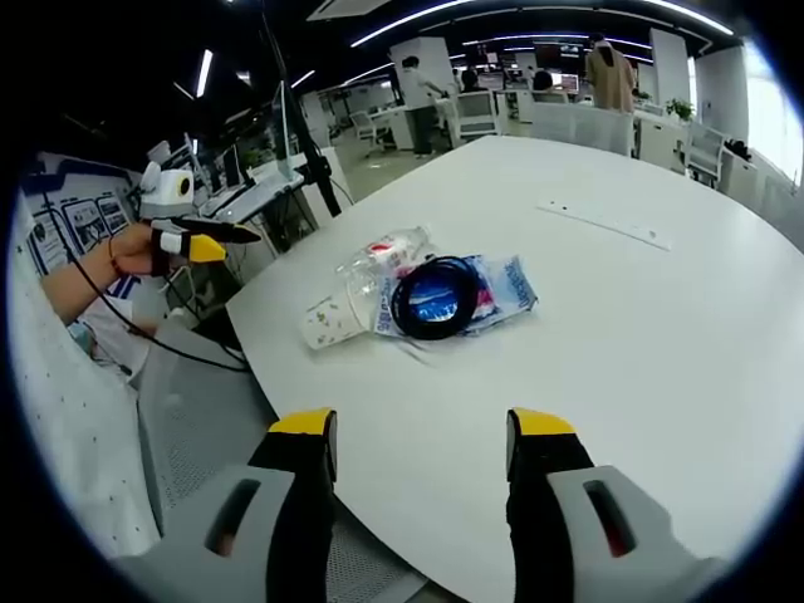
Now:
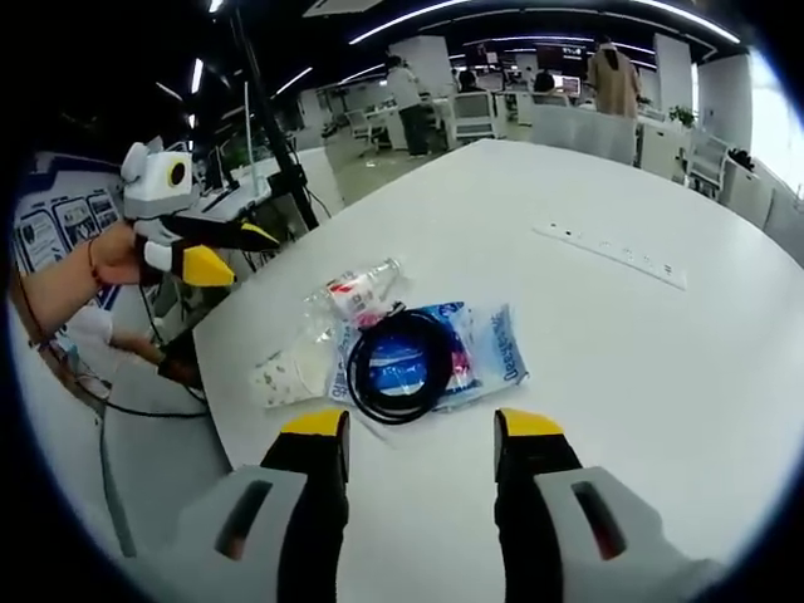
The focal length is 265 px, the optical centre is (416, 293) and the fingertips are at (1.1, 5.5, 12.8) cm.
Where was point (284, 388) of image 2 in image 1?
[337, 324]
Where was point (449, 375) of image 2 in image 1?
[475, 306]
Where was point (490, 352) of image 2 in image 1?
[506, 290]
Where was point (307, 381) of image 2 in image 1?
[359, 315]
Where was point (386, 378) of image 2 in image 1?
[423, 312]
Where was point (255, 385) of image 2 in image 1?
[307, 325]
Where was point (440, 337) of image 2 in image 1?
[467, 276]
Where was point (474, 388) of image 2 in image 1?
[496, 314]
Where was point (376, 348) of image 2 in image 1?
[413, 290]
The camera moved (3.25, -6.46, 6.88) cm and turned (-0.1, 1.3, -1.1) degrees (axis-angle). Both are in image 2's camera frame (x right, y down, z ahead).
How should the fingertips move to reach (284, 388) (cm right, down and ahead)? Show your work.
Same point in image 1: (337, 324)
Lens distortion: too large to triangulate
Depth by eye ≈ 23.6 cm
Right of the camera ≈ -13.6 cm
Down from the camera ≈ 9.9 cm
From the fingertips = (right, down, depth) - fingertips = (-13.6, 9.9, 23.6) - (1.1, 5.5, 12.8) = (-14.7, 4.4, 10.8) cm
Between the fingers? no
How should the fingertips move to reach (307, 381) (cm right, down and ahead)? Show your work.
Same point in image 1: (359, 315)
Lens distortion: too large to triangulate
Depth by eye ≈ 24.0 cm
Right of the camera ≈ -11.0 cm
Down from the camera ≈ 8.9 cm
From the fingertips = (right, down, depth) - fingertips = (-11.0, 8.9, 24.0) - (1.1, 5.5, 12.8) = (-12.1, 3.4, 11.2) cm
Between the fingers? no
